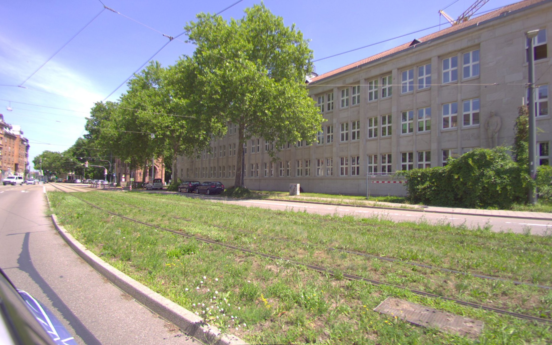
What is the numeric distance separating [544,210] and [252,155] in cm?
3316

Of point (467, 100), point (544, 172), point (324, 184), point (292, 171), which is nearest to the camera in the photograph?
point (544, 172)

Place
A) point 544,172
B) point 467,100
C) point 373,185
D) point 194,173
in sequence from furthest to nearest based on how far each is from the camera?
point 194,173
point 373,185
point 467,100
point 544,172

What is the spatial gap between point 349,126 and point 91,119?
6032cm

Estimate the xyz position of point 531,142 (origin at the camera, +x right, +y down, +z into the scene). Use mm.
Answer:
(13025, -1421, 14391)

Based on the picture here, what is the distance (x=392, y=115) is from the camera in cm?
2530

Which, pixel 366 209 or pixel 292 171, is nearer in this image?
pixel 366 209

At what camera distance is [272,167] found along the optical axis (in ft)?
127

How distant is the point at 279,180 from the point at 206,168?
21.4m

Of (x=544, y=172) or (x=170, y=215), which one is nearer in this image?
(x=170, y=215)

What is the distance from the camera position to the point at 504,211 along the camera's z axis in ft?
46.5

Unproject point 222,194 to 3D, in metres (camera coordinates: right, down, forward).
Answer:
(-4.83, 2.16, 28.15)

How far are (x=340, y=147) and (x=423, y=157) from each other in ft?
27.0

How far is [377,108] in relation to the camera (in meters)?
26.8

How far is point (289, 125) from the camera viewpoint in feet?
79.5

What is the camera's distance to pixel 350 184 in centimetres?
2839

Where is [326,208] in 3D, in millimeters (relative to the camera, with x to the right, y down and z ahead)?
(3000, 2006, 15813)

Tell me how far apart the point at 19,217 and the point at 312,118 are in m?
20.7

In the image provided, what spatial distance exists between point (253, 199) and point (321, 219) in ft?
41.1

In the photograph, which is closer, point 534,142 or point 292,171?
point 534,142

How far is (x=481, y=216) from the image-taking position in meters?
12.8

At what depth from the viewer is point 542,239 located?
7.16 meters

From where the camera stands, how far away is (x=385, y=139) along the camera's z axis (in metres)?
26.1
